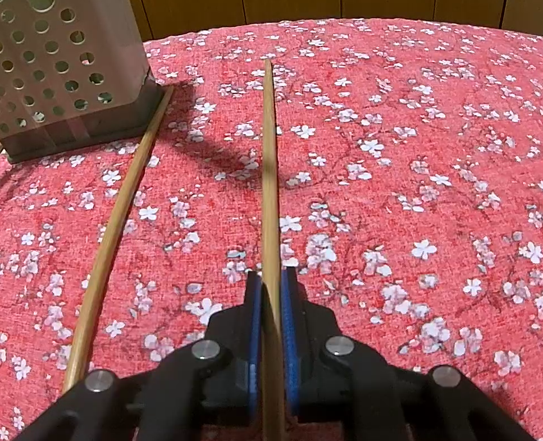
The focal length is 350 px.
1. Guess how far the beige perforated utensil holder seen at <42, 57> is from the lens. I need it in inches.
5.8 in
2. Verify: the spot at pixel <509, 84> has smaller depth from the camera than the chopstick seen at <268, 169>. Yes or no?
No
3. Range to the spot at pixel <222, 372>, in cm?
7.5 cm
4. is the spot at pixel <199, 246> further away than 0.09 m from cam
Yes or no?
Yes
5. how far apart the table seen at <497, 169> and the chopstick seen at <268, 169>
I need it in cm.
12.4 cm
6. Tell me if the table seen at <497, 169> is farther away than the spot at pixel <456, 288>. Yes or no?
Yes
